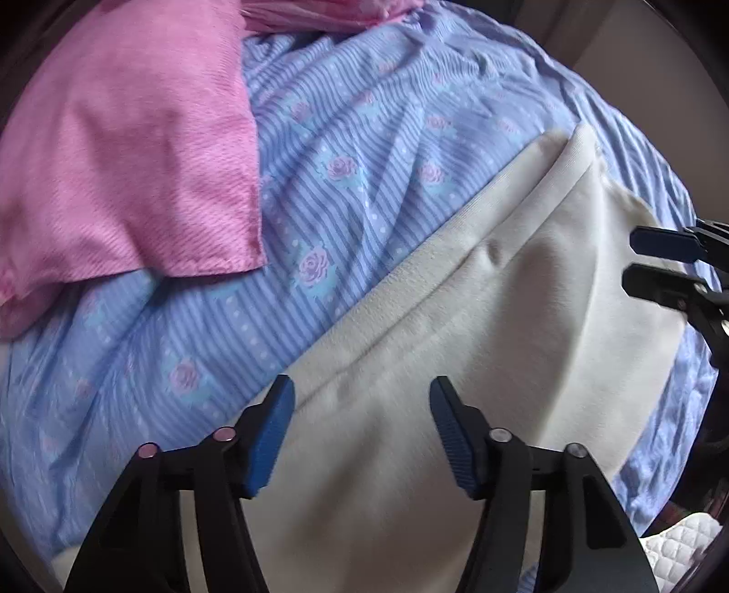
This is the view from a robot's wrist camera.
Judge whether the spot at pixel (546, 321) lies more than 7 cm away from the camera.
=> yes
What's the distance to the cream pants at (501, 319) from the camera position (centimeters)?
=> Its depth is about 15.3 cm.
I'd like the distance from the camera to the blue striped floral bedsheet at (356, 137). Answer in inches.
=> 6.7 in.
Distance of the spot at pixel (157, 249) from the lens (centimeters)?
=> 12.8 cm.
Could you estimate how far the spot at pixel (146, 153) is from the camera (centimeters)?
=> Depth: 10.6 cm.
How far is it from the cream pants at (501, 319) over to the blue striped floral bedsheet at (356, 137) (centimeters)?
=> Best guess: 15.4 cm.
